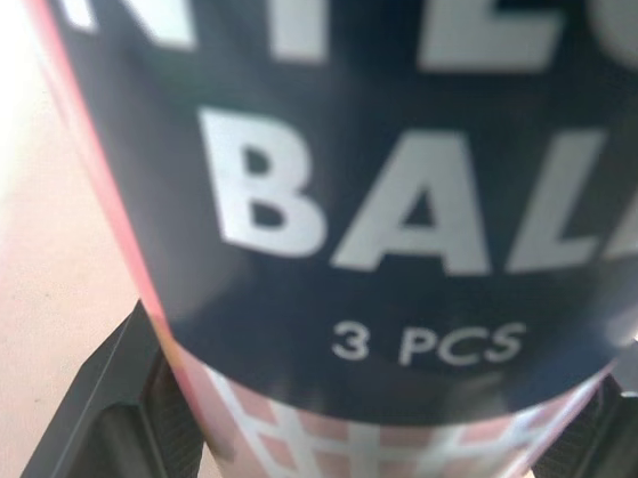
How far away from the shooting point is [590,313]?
68 mm

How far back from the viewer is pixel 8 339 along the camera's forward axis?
0.368 feet

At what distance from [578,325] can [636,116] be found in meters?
0.034

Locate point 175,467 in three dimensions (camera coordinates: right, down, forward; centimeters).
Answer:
(-2.3, 3.6, 7.0)

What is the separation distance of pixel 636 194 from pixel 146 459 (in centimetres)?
7.6

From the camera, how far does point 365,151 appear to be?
5.2cm

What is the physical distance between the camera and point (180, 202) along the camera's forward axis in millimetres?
63

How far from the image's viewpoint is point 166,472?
2.67 inches

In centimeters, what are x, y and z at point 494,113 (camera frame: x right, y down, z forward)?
(1.9, -1.4, 4.9)

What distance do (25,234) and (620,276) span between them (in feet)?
0.478

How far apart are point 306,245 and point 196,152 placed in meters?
0.019

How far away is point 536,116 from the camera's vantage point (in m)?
0.049

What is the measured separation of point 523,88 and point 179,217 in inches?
1.85

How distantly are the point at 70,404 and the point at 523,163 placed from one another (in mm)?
67

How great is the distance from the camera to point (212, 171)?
58 millimetres

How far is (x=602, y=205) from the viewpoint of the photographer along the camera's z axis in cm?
5.6

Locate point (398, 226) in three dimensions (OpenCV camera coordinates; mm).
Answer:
(10, -2, 57)

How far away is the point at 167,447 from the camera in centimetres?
6.7
